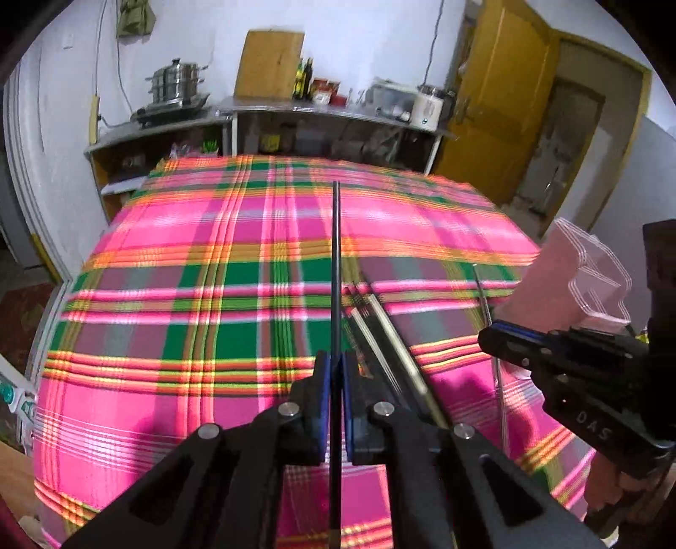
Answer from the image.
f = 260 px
- lens-to-surface at (504, 347) distance: 129 millimeters
- the surface at (351, 451) observed depth: 67 millimeters
- closer to camera (the surface at (417, 306) vs the surface at (246, 176)): the surface at (417, 306)
